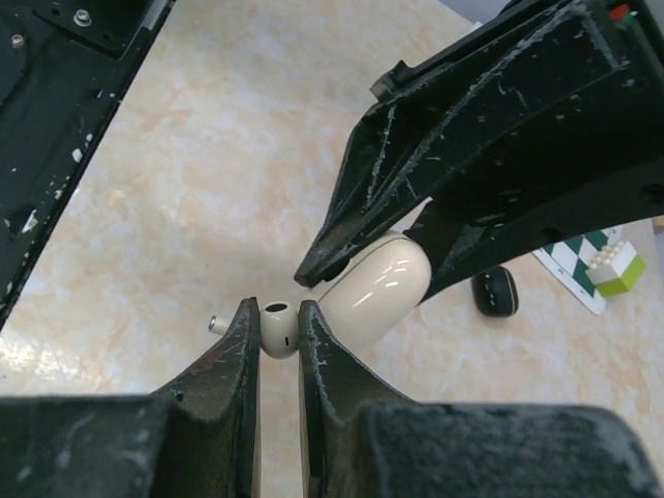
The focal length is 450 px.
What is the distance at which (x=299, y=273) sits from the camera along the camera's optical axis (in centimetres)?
17.3

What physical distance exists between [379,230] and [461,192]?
2.08 inches

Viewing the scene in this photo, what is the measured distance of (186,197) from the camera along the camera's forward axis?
349 millimetres

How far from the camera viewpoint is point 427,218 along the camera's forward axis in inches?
7.89

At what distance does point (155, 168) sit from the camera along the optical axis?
0.345 meters

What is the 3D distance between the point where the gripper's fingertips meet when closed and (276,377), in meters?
0.201

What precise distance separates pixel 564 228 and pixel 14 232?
0.313 m

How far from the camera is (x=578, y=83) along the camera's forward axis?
0.424 feet

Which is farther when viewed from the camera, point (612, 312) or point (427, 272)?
point (612, 312)

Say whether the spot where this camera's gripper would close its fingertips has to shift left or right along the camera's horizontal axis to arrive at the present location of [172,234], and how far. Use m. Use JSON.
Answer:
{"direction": "left", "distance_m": 0.105}

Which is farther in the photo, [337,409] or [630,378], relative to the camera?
[630,378]

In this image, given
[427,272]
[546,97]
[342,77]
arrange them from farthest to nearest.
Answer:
[342,77] > [427,272] > [546,97]

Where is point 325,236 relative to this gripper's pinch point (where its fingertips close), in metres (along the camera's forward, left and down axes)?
(0.030, -0.013, -0.027)

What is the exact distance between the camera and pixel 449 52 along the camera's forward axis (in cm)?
17.3

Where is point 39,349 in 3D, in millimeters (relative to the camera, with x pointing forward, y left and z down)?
(265, 183, 63)

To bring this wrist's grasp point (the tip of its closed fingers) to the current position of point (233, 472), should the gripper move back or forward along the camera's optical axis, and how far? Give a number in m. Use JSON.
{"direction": "back", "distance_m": 0.095}

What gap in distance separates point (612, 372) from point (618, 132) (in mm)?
476

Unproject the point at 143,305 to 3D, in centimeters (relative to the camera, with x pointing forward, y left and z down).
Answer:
(30.5, 13.2, 4.0)

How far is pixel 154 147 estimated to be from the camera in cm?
35.0

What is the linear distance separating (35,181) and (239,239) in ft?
0.495

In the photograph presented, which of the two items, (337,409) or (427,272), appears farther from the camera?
(427,272)

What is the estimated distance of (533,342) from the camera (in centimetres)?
48.0

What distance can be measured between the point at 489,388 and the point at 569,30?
1.215ft

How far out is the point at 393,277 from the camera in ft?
0.494

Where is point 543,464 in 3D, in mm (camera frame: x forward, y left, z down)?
(33, -15, 16)

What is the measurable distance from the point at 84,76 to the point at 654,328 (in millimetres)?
699

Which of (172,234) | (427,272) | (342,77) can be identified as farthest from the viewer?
(342,77)
